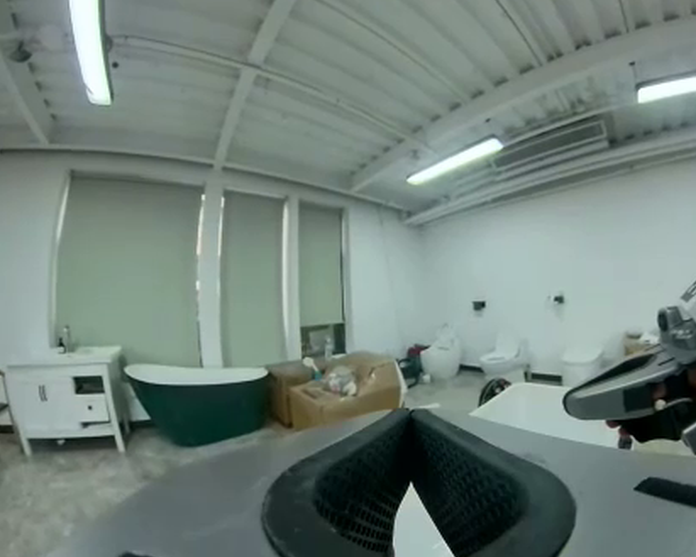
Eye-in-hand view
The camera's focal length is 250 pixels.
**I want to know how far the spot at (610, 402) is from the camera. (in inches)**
4 inches

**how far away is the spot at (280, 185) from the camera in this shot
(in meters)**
3.16 meters

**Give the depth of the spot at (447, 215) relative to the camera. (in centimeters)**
386 centimeters

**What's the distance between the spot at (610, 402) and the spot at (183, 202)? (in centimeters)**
333 centimeters

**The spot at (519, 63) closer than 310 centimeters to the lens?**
yes

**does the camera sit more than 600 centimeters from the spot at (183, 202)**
no

